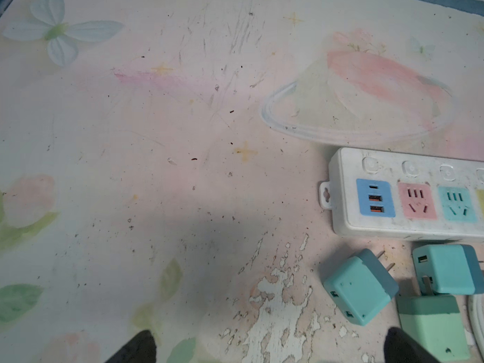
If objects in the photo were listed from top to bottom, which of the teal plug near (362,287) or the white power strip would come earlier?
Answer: the white power strip
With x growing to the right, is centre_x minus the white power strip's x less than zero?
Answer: yes
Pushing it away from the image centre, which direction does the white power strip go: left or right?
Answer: right
